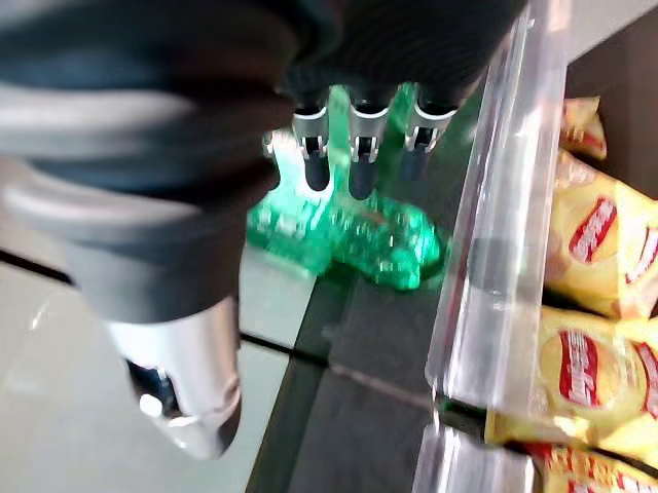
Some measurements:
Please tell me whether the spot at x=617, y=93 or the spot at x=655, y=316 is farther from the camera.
spot at x=617, y=93

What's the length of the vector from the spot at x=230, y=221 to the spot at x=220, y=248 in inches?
0.2

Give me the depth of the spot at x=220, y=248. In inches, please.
2.4

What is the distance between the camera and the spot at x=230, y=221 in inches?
2.4

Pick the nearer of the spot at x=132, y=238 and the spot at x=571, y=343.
spot at x=132, y=238

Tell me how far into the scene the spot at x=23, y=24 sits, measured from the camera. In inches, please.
1.4

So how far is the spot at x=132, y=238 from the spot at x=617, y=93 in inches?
27.6

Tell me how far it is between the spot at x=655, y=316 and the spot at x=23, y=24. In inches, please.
20.4

